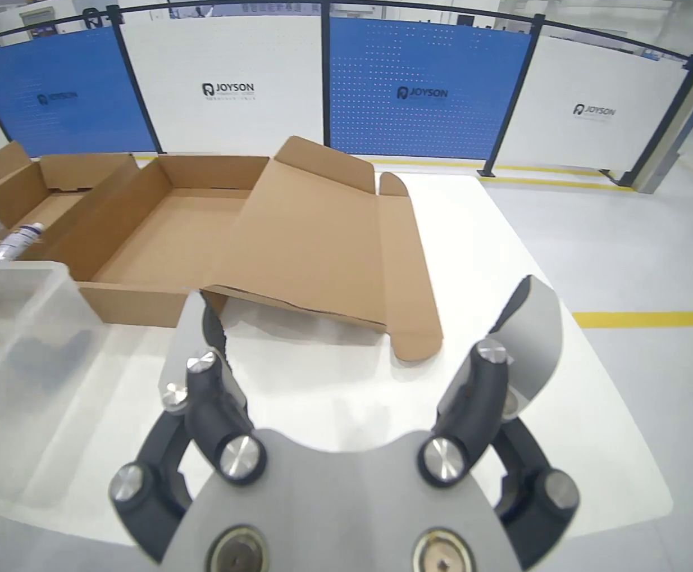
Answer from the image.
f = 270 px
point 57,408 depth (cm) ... 23.4
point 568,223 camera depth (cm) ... 193.1
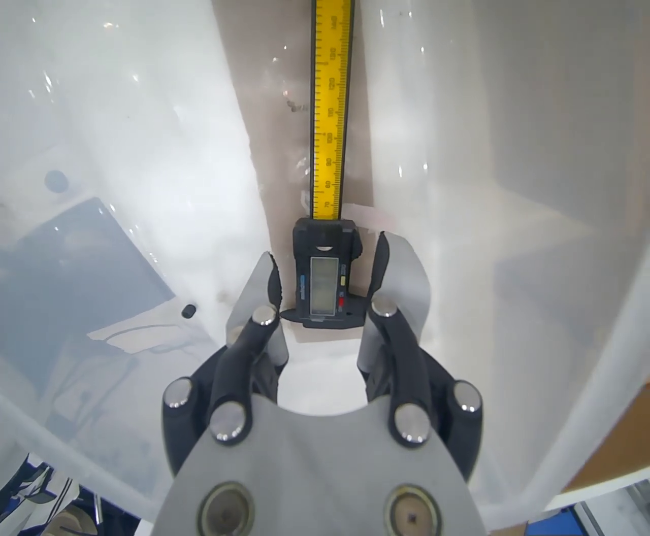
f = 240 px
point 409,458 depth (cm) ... 5.2
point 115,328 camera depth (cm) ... 18.0
